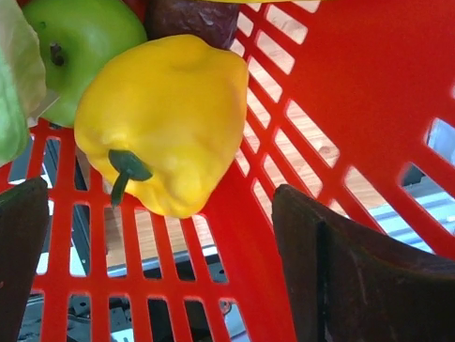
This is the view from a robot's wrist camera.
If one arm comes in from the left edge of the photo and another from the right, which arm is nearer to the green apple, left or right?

Left

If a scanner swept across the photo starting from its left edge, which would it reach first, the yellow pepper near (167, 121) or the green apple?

The green apple

